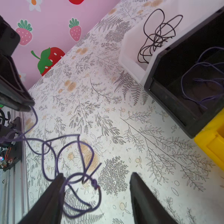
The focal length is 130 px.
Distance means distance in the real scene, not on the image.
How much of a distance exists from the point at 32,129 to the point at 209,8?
21.11 inches

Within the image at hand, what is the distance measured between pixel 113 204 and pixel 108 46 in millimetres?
441

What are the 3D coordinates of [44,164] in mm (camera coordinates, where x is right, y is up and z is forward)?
(-178, -130, 314)

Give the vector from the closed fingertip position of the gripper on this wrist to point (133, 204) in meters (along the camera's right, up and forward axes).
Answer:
(0.025, -0.012, -0.003)

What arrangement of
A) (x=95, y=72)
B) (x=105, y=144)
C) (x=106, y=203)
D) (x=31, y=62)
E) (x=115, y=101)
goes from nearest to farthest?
1. (x=106, y=203)
2. (x=105, y=144)
3. (x=115, y=101)
4. (x=95, y=72)
5. (x=31, y=62)

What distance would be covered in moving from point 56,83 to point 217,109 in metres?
0.49

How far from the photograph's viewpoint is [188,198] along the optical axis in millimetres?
188

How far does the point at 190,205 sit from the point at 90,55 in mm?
479

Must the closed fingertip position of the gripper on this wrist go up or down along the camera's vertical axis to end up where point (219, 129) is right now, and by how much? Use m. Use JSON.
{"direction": "up", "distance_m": 0.029}

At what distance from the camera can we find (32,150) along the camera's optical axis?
0.35 meters

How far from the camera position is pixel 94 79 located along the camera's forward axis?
39.8cm

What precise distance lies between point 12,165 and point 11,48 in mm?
378

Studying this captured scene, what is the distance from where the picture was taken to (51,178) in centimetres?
28.6

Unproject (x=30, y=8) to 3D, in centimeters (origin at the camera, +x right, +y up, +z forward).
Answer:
(-33.9, 39.9, 47.4)

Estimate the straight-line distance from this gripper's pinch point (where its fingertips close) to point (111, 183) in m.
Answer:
0.15

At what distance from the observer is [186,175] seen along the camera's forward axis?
0.658ft

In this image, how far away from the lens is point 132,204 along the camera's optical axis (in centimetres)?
9.5

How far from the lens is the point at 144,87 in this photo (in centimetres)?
26.5

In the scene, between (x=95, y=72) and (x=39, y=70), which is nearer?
(x=95, y=72)

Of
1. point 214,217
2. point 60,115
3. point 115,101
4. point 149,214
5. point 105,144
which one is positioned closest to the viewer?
point 149,214

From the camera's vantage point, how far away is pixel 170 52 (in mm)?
223

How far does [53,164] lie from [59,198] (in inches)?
10.16

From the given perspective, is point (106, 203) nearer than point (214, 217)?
No

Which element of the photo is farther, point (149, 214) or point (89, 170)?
point (89, 170)

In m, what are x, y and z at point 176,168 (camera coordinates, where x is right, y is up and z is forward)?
(0.097, -0.081, 0.209)

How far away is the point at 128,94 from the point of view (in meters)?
0.31

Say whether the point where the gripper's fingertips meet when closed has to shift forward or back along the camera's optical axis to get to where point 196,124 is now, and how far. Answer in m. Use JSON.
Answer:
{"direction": "forward", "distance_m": 0.089}
